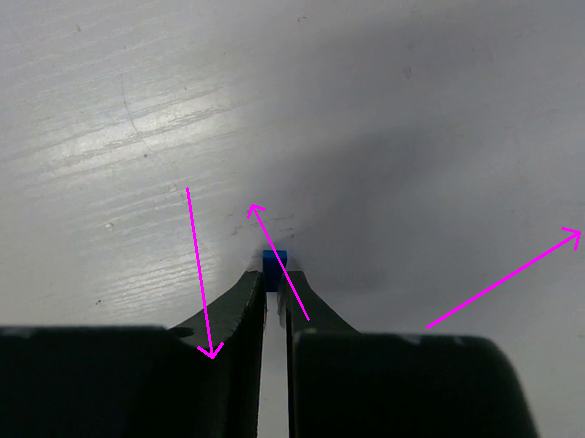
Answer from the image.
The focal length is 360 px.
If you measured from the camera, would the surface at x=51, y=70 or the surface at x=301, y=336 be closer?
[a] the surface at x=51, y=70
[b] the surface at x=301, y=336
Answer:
[b]
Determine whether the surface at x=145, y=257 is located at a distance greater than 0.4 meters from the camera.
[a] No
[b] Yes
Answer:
[a]
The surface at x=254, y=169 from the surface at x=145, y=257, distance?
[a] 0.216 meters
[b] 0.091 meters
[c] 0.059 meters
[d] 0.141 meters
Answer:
[c]
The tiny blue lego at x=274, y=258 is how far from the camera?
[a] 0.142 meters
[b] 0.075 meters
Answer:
[a]
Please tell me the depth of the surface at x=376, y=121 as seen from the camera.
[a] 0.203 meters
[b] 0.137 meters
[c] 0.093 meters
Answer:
[b]
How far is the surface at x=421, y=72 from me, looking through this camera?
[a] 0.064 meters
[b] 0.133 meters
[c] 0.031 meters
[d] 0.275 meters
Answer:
[b]
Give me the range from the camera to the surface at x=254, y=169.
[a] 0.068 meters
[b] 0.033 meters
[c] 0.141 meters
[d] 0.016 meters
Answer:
[c]
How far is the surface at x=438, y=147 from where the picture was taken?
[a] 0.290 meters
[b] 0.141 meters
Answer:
[b]
